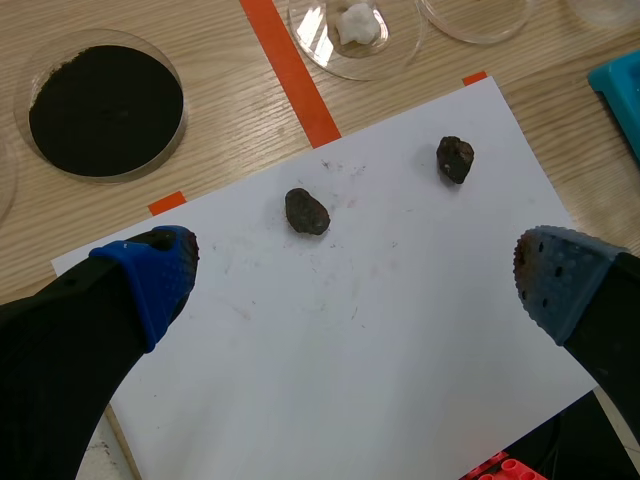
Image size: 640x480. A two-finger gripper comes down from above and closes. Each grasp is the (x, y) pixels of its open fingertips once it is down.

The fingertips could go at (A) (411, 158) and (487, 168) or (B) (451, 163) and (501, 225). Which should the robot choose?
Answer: A

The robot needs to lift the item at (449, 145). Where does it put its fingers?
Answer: [[423, 132], [474, 193]]

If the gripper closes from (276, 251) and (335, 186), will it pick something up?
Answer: Yes

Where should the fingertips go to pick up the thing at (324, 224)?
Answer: [[282, 244], [325, 190]]

